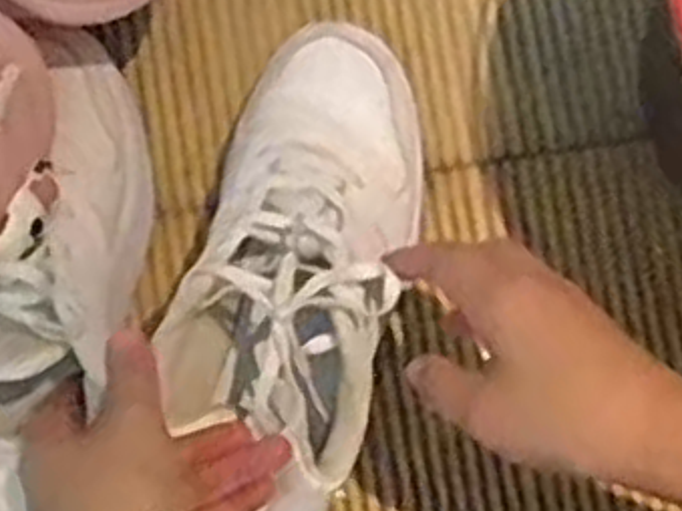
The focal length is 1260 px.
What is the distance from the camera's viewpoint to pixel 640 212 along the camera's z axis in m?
0.662

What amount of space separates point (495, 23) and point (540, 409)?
0.927 feet

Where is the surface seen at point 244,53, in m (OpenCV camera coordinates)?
(-0.051, -0.107, 0.676)

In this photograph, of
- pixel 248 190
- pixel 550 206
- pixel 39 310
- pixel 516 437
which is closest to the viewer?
pixel 516 437

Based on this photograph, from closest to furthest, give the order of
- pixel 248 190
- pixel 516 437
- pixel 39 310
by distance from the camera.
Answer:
pixel 516 437
pixel 39 310
pixel 248 190

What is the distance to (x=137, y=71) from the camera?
662mm

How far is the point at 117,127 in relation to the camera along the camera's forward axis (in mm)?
621

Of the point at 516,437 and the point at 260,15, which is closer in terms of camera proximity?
the point at 516,437

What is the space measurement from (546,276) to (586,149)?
0.186 meters

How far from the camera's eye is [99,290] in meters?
0.570

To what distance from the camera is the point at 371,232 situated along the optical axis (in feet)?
1.903

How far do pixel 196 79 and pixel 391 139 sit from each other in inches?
4.95

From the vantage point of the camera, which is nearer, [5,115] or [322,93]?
[5,115]

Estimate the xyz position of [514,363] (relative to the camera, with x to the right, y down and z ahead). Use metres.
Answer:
(0.064, 0.040, 0.465)

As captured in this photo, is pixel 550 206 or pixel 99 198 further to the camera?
pixel 550 206

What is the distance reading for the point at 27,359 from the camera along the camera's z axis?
0.563 m

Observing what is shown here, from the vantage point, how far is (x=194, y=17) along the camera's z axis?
0.672 metres

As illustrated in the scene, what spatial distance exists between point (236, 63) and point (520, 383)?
288 millimetres

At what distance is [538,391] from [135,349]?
6.95 inches

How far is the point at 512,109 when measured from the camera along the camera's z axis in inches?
26.21

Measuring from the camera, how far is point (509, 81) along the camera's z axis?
668 mm

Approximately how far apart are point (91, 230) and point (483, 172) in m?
0.208

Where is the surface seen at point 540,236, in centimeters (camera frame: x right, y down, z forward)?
(10.4, -1.0, 65.9)
